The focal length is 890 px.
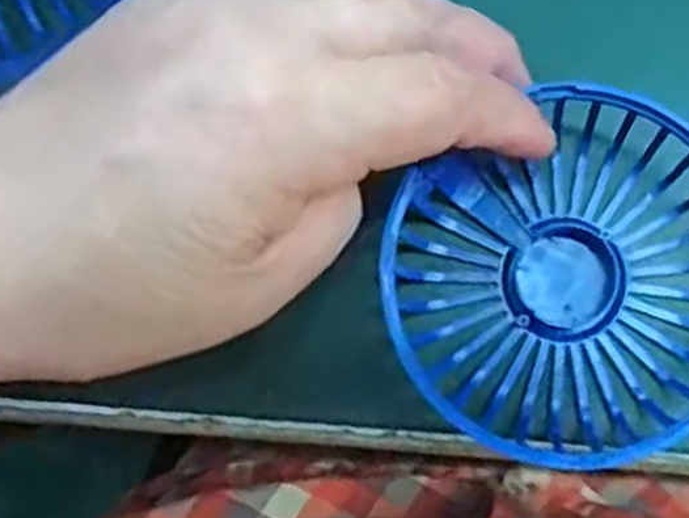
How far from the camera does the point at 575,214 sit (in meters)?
0.238

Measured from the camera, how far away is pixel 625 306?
232mm

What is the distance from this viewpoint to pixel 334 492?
1.081 feet

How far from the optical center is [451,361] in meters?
0.238

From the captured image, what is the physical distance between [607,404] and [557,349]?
0.062 feet

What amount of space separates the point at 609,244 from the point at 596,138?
0.029 m

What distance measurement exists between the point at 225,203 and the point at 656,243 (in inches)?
4.85

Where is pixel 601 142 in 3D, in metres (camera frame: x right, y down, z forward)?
(0.071, -0.032, 0.238)

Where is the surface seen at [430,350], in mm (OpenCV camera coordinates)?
(23, 24, 238)

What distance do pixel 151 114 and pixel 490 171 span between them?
0.334ft

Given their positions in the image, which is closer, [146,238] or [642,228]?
[146,238]

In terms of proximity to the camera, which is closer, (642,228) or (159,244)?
(159,244)

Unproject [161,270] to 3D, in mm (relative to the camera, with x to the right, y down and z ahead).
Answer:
(-34, 2, 174)

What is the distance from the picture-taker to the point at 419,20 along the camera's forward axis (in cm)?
19.6

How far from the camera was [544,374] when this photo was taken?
23.5 centimetres

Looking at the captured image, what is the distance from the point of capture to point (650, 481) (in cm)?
36.5

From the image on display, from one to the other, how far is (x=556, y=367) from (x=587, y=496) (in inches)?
5.76

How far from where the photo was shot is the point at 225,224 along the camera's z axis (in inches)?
6.74

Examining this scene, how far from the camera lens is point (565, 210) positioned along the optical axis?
9.39 inches

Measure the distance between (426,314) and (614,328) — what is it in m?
0.050

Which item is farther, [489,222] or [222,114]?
[489,222]
